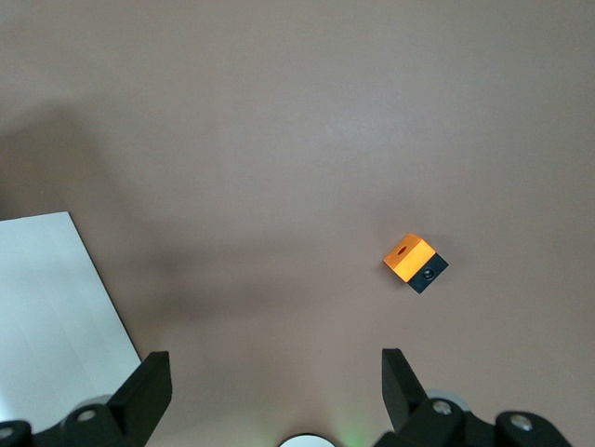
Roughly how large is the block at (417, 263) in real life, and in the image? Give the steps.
Physical size ≈ 8.7 cm
Edge pixels: (398, 244), (433, 280)
Size in the image = √((433 − 398)² + (280 − 244)²) = 50 px
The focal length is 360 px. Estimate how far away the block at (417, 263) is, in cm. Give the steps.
Distance from the camera = focal length × physical size / size in the image = 360 × 8.7 / 50 = 62.6 cm
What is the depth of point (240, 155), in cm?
64.7
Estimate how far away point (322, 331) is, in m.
0.694
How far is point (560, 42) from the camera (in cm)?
61.0
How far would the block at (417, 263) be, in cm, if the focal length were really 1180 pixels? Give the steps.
Distance from the camera = focal length × physical size / size in the image = 1180 × 8.7 / 50 = 205.3 cm
